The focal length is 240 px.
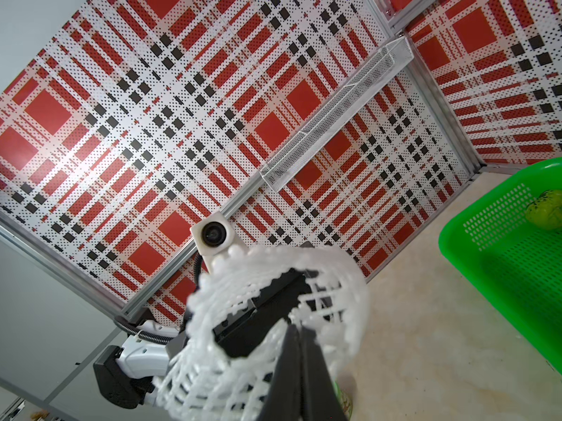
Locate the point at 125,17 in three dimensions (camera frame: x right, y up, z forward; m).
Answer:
(-0.348, 0.406, 0.548)

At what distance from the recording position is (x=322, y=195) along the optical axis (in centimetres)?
69.4

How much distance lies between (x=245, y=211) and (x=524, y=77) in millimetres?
684

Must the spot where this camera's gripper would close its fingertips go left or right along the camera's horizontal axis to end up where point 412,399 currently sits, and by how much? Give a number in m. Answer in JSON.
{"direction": "right", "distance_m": 0.226}

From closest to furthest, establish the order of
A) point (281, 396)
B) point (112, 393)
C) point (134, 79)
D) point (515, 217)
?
1. point (281, 396)
2. point (112, 393)
3. point (515, 217)
4. point (134, 79)

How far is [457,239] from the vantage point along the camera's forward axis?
469mm

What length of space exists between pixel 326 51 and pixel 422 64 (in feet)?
0.861

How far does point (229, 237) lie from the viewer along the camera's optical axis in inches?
8.76

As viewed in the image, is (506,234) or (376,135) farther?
(376,135)

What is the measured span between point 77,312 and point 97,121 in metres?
0.509

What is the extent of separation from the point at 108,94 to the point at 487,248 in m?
0.909

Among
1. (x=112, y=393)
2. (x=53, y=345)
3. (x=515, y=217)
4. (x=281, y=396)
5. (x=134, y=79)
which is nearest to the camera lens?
(x=281, y=396)

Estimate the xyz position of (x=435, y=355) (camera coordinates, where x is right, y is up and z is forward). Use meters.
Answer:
(0.287, -0.252, 0.424)

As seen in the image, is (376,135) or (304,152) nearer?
(304,152)

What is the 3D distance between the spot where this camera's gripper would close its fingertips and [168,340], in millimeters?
328

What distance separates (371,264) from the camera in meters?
0.754

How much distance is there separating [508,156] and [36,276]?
4.298 feet

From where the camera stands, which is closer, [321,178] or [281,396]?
[281,396]

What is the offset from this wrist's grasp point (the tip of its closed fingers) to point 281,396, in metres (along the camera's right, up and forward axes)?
(-0.006, 0.003, -0.031)

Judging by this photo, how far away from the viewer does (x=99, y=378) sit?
1.183 feet

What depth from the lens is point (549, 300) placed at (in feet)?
1.145

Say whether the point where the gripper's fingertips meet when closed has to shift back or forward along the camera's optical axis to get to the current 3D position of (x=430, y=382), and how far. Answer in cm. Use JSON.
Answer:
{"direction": "forward", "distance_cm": 30.7}

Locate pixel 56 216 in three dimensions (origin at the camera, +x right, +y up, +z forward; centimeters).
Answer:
(-56.8, -1.4, 63.5)

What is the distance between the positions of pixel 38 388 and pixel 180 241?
0.631m

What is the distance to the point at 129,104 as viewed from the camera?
23.25 inches

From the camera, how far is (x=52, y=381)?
0.771m

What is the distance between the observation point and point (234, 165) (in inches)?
25.48
